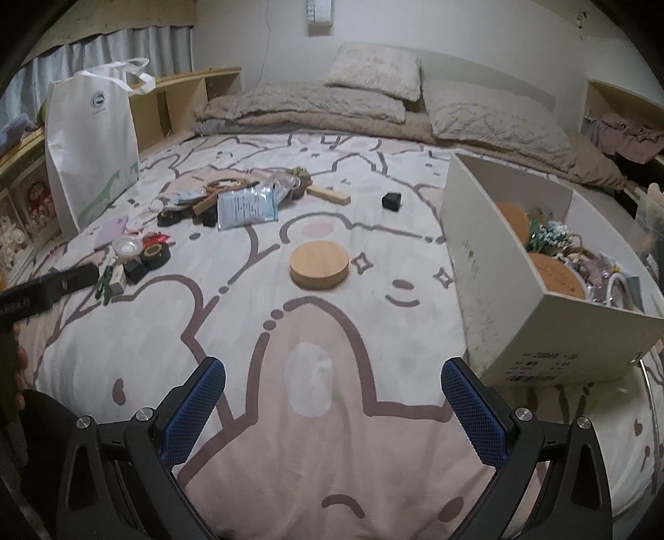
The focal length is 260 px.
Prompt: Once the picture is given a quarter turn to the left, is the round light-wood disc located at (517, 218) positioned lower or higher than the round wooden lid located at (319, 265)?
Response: Higher.

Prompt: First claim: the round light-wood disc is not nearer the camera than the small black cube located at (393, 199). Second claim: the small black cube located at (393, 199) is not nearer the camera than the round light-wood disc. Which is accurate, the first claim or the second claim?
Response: The second claim.

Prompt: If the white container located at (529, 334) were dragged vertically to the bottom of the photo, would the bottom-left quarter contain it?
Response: No.

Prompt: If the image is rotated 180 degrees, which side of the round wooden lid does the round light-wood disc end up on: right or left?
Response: Left.

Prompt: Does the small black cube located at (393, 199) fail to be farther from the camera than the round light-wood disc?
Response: No.

